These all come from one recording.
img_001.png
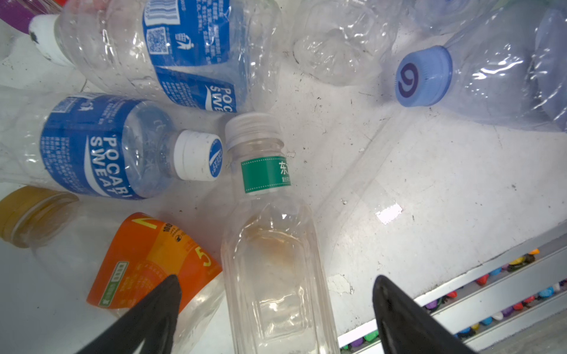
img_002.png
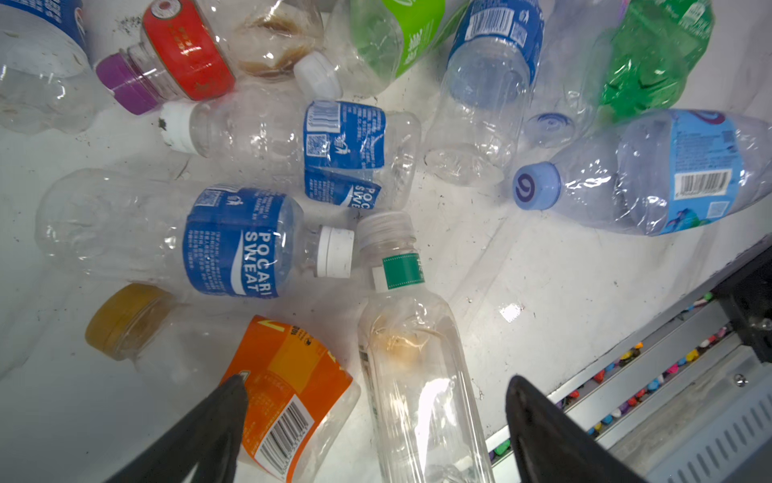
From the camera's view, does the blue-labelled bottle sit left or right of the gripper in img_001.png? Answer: left
